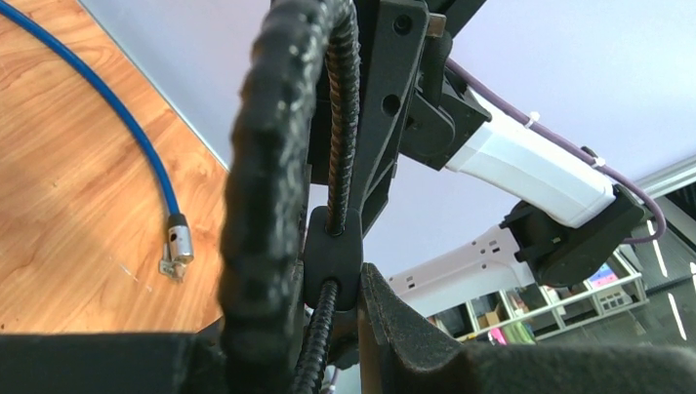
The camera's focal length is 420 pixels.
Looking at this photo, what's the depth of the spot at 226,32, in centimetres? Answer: 66.1 cm
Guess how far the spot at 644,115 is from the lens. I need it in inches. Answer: 28.7 in
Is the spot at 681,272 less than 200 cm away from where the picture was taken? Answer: No
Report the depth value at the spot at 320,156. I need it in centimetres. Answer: 20.4 cm
